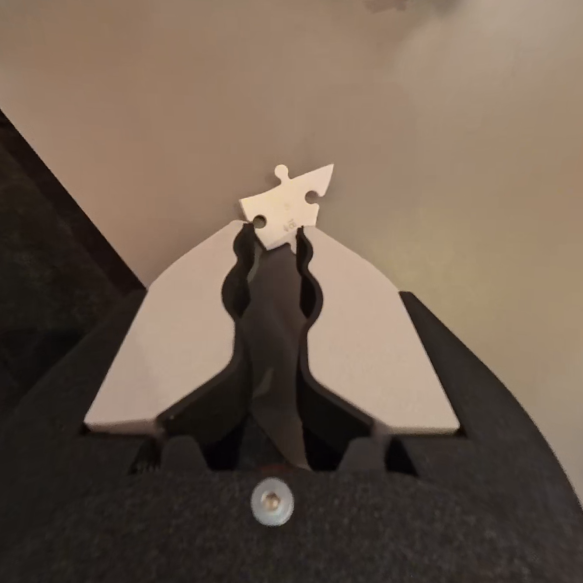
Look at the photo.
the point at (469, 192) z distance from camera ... 16 cm.
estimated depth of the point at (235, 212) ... 14 cm.
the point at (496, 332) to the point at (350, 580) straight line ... 13 cm.
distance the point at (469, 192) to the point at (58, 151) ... 18 cm.
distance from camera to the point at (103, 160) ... 14 cm.
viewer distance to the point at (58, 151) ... 13 cm.
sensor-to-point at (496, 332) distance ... 15 cm.
